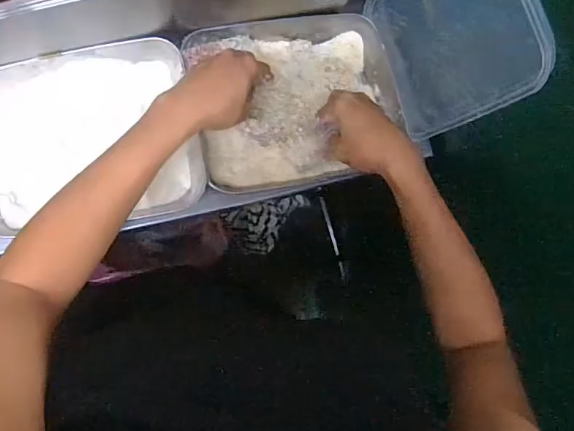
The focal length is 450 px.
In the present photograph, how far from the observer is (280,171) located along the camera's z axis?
511 mm

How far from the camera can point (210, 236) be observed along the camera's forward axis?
2.299ft

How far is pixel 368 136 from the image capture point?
0.405 metres

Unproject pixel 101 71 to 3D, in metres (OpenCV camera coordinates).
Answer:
(-0.207, -0.163, 0.459)

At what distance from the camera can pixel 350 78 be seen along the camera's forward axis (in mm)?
551

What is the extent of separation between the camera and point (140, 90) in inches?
19.09

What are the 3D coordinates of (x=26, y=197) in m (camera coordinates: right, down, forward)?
(-0.284, -0.014, 0.435)

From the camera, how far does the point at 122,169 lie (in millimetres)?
332

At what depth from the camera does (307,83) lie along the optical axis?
528mm

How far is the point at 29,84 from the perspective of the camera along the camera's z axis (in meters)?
0.437

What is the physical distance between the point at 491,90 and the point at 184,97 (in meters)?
0.323

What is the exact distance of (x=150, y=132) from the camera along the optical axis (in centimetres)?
34.6

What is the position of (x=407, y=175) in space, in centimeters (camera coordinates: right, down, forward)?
(10.8, -3.3, 39.1)
